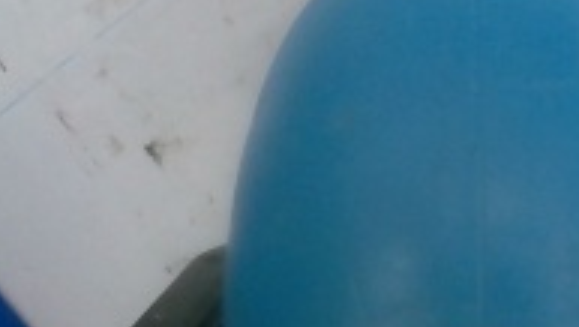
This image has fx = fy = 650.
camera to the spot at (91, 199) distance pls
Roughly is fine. Its depth is about 25 cm.
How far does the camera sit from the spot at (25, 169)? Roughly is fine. About 25 cm from the camera.
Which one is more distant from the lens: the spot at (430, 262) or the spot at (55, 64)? The spot at (55, 64), it's more distant.
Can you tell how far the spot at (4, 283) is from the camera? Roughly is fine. Somewhere near 26 cm.
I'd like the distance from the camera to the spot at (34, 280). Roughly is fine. Its depth is about 26 cm.
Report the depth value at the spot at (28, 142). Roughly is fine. Approximately 25 cm.
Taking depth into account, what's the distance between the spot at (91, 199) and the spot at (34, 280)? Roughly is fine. My estimate is 4 cm.
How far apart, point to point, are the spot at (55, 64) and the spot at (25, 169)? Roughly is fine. Just about 4 cm.
